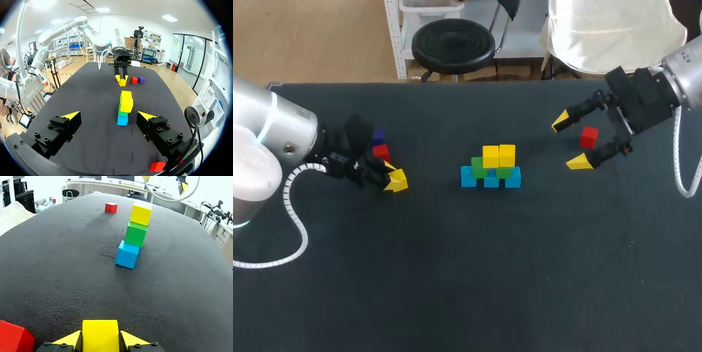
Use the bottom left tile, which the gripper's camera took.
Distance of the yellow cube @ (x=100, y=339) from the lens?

3.7 inches.

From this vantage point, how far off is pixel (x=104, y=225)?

Somewhere near 13.2 inches.

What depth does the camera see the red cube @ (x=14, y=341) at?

2.7 inches, roughly.

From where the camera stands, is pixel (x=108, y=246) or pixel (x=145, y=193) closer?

It looks like pixel (x=108, y=246) is nearer.

